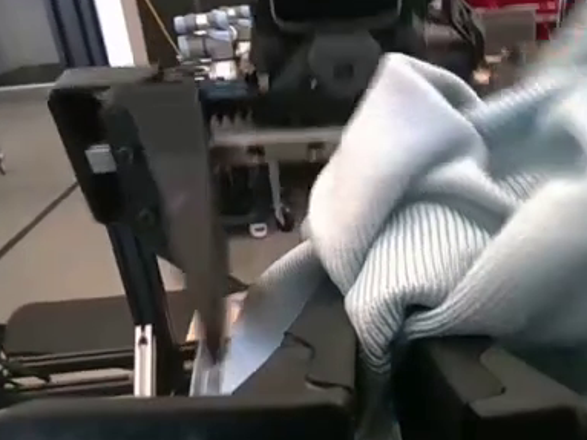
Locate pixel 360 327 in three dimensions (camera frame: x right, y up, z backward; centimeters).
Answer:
(1.1, -1.7, -7.8)

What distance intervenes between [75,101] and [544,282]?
0.483ft

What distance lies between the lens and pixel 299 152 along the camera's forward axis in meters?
0.17

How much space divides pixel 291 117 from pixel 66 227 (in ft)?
10.80

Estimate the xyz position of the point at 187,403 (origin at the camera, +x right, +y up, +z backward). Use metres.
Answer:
(-0.007, -0.013, -0.036)

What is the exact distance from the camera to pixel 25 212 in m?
3.41

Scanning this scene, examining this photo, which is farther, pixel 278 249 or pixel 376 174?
pixel 278 249

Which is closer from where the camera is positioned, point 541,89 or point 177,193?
point 541,89

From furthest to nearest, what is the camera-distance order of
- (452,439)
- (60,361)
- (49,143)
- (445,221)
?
(49,143) > (60,361) > (445,221) > (452,439)

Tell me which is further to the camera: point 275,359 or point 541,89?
point 541,89

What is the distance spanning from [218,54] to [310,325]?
2.54 meters

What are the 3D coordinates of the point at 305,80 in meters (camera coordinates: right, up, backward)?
(0.004, 0.047, -0.165)

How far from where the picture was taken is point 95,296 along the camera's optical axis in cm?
243.0

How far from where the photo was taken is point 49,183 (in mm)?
3892

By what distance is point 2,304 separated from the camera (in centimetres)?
246.0

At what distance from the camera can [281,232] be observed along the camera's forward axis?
8.949 ft

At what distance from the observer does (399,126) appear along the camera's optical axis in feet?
0.29

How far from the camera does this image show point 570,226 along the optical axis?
0.260 ft

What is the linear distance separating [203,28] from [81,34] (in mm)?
2073

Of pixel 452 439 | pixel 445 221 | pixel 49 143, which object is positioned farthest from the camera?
pixel 49 143

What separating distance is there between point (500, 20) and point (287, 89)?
3.54m

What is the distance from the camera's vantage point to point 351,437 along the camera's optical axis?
36 millimetres

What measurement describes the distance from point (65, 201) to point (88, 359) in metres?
3.12
